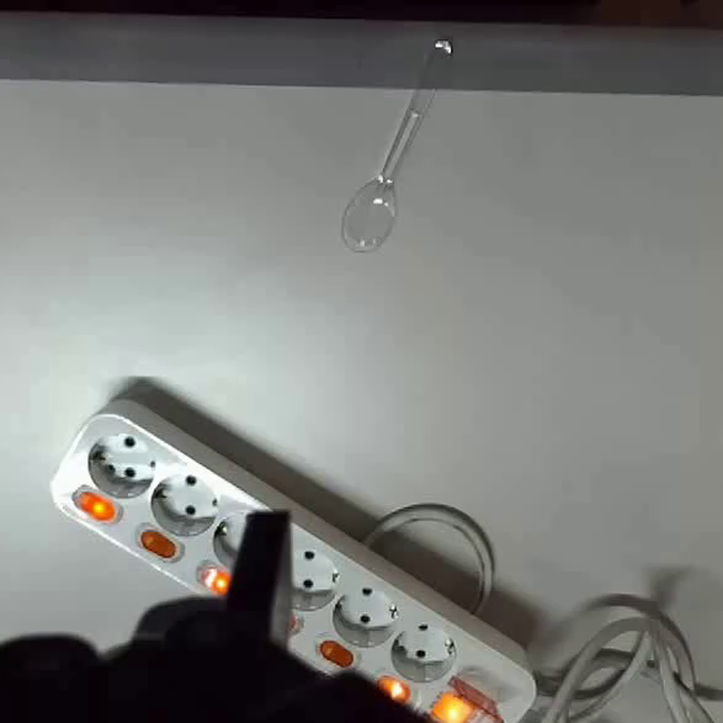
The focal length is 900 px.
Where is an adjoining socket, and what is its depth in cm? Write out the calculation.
Position in the image: (121, 457)
Edges: (100, 441), (143, 492)
Apparent size = √((143 − 100)² + (492 − 441)²) = 67 px
Physical size ≈ 3.9 cm
Depth = focal length × physical size ÷ apparent size = 900 × 3.9 ÷ 67 = 52.4 cm
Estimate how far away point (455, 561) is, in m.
0.575
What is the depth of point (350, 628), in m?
0.551
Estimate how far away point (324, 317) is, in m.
0.528
